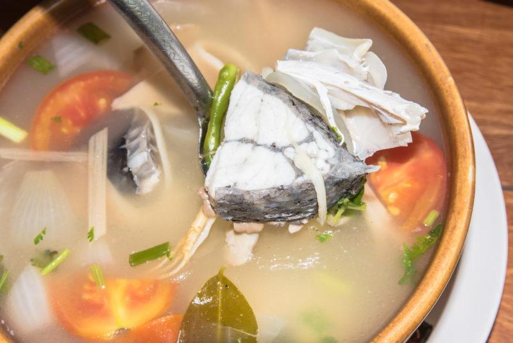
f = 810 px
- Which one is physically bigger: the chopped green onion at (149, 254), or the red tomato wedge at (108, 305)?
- bigger is the red tomato wedge
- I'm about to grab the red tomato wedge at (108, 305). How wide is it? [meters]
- Roughly 0.024 metres.
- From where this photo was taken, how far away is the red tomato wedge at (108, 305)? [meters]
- Close to 0.343 metres.
